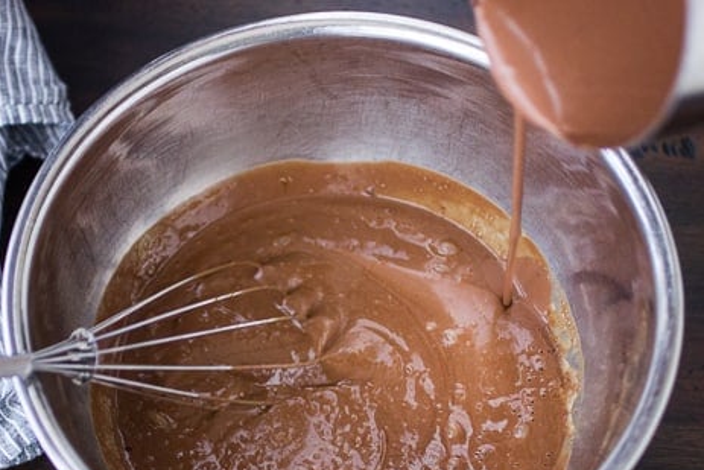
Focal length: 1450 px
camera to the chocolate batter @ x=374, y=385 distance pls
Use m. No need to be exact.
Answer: Close to 0.59 m.
